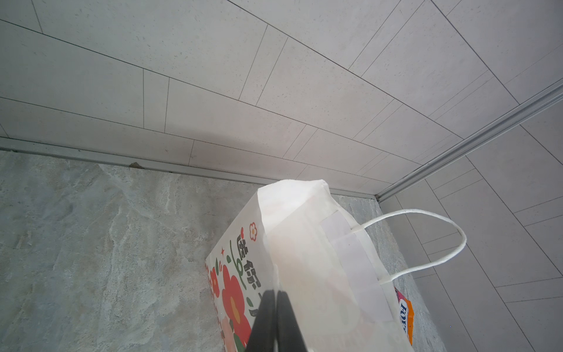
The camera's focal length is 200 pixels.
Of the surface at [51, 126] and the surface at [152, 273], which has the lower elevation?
surface at [152, 273]

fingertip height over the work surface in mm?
324

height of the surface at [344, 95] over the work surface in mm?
282

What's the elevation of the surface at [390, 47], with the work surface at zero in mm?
384

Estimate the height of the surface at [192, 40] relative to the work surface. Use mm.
258

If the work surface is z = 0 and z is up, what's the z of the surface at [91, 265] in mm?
0

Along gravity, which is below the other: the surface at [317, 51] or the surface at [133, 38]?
surface at [133, 38]

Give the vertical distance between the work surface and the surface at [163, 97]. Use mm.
150

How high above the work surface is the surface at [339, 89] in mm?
289

